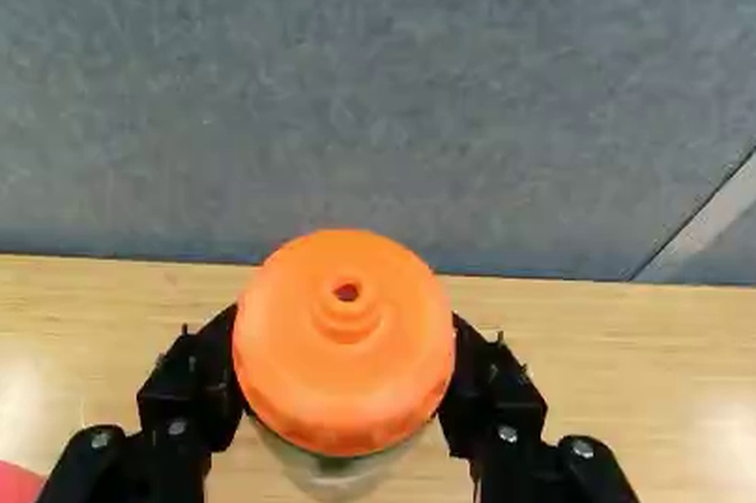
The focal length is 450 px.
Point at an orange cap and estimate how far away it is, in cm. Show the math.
Pixel: (343, 331)
Edges: (343, 230), (343, 455)
Span in the image = 455 - 230 = 225 px
Actual span ≈ 6.6 cm
Distance = focal length * actual span / span in the image = 450 * 6.6 / 225 = 13.2 cm
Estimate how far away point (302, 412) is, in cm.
12.0
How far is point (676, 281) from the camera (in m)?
0.51
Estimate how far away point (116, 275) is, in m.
0.46
